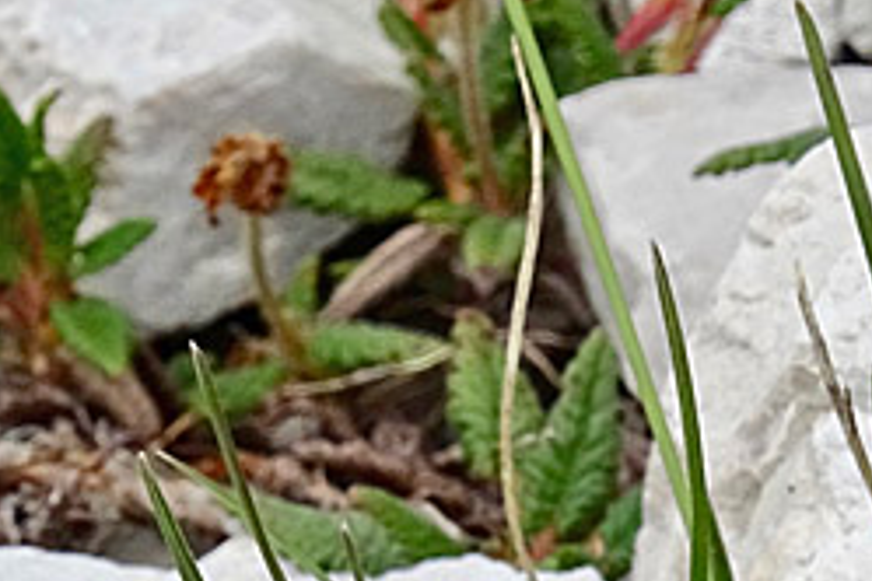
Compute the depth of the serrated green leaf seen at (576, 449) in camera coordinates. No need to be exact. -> About 14 in.
